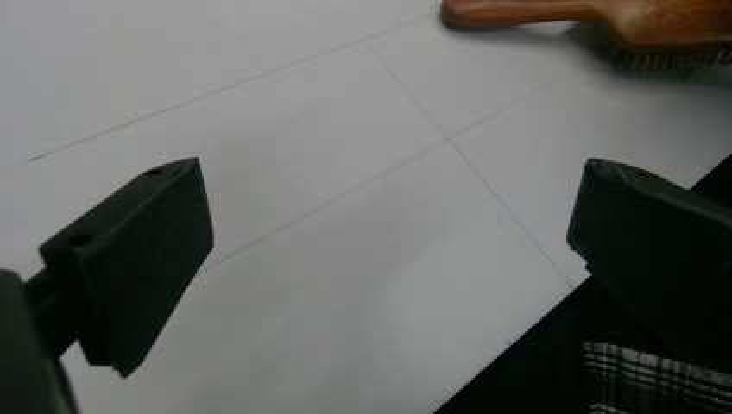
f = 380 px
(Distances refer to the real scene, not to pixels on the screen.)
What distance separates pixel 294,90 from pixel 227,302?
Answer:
12.8 cm.
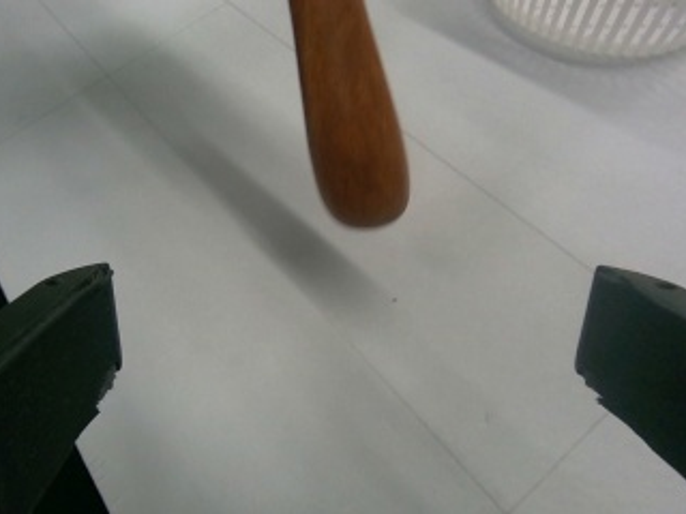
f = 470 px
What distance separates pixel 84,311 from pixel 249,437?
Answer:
11.7 cm.
